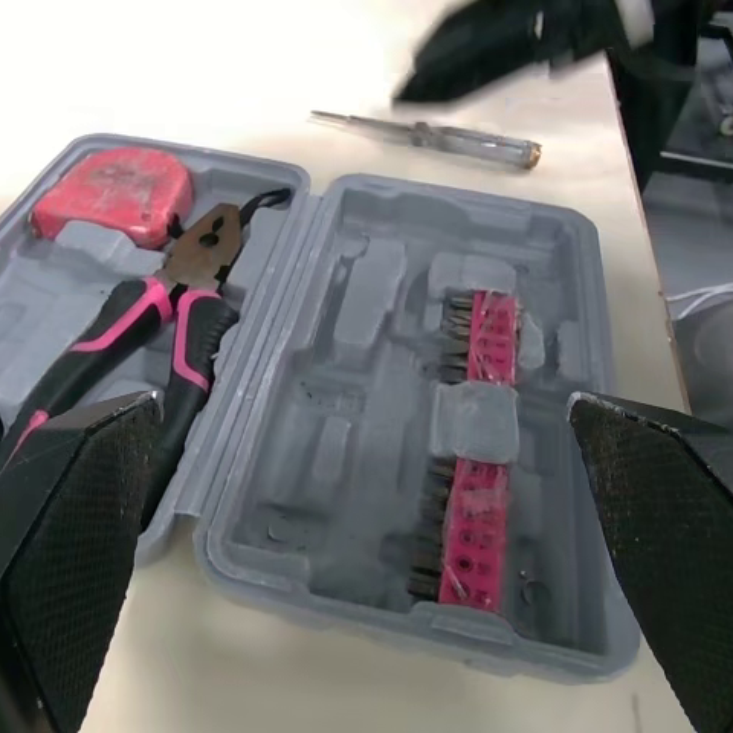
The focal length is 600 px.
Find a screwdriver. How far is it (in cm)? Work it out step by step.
Position in the image: (460, 141)
Edge pixels: (312, 110), (538, 157)
Apparent size = sqrt((538 - 312)^2 + (157 - 110)^2) = 231 px
Physical size: about 13.1 cm
Distance from the camera = focal length * physical size / apparent size = 600 * 13.1 / 231 = 34.0 cm
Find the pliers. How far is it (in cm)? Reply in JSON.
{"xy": [182, 290], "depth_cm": 23.7}
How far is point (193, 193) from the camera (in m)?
0.280
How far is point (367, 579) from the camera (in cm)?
17.4
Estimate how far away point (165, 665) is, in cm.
15.9
